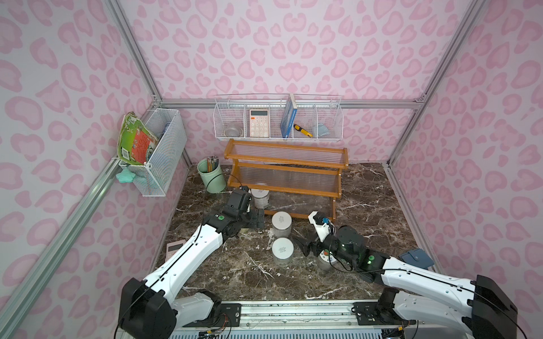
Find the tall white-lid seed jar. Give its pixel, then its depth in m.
(282, 221), 0.881 m
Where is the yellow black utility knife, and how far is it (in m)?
(296, 126), 1.000 m
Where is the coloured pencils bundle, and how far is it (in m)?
(212, 161), 1.009 m
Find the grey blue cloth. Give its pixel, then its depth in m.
(322, 130), 1.025 m
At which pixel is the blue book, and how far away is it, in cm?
(289, 116), 88.7 cm
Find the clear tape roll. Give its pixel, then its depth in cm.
(231, 132), 98.0 cm
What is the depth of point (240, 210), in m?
0.61
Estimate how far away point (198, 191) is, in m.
1.11
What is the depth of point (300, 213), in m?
1.02
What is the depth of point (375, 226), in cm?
97.4
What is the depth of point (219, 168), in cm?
102.6
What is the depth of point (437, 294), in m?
0.47
